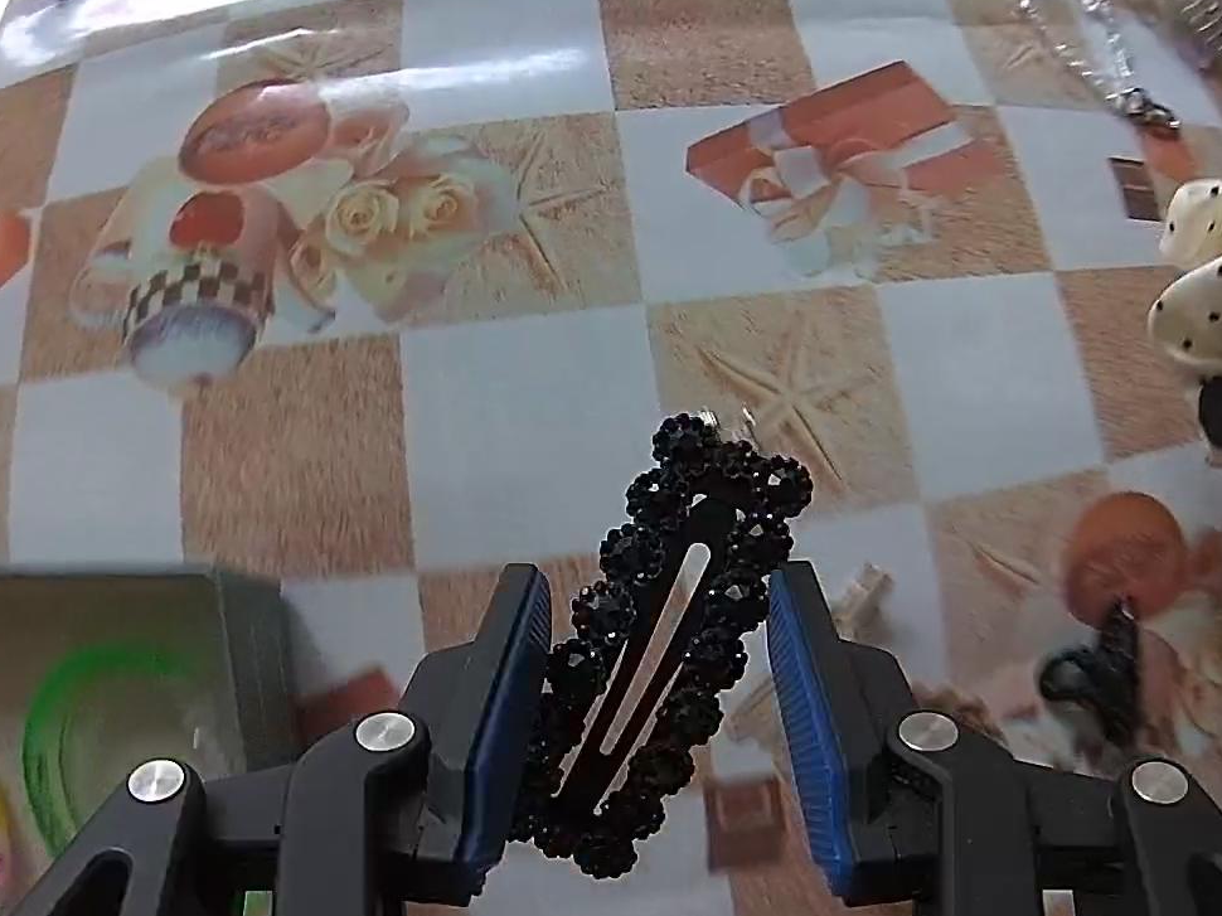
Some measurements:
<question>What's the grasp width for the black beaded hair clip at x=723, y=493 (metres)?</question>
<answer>approx. 0.03 m</answer>
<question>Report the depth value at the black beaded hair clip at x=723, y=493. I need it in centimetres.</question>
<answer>approx. 13 cm</answer>
